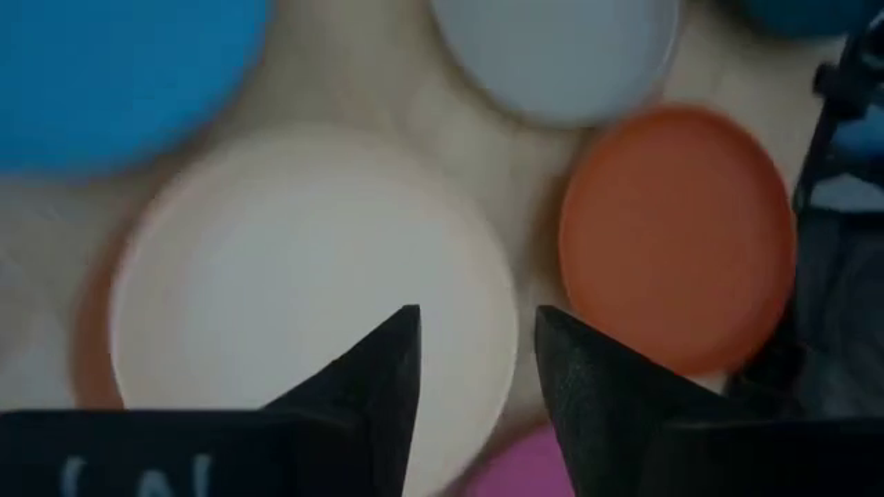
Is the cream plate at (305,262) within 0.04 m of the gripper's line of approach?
no

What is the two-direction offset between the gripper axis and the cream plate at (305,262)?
left 0.088 m, down 0.034 m

